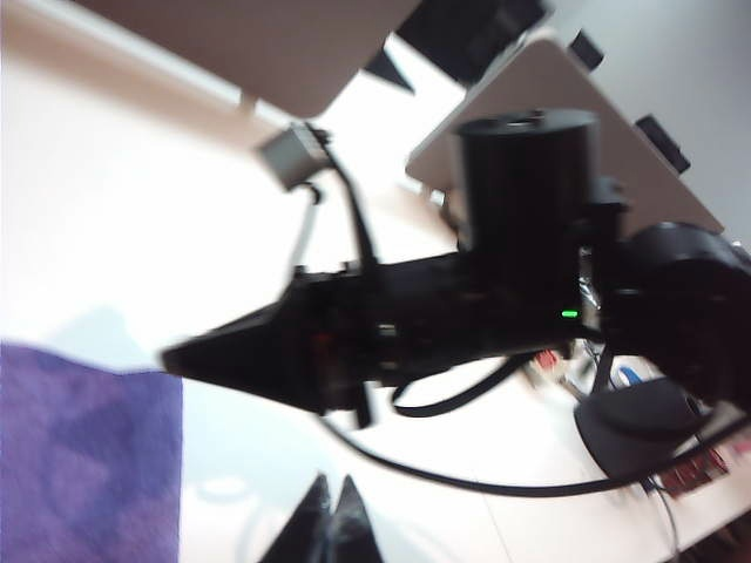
> distance gripper fingertips→the fuzzy purple cloth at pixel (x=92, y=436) (inches)?
About 12.2 in.
